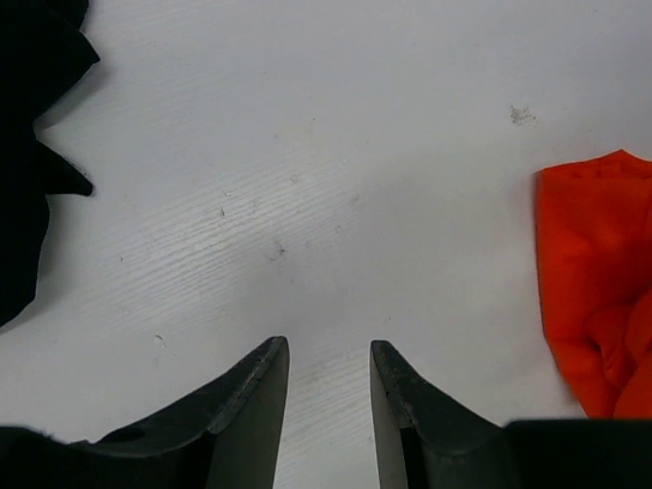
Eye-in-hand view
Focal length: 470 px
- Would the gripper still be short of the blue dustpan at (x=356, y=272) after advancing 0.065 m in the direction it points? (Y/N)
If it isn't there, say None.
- None
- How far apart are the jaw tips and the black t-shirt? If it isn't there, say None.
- 0.206 m
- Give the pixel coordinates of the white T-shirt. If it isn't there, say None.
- None
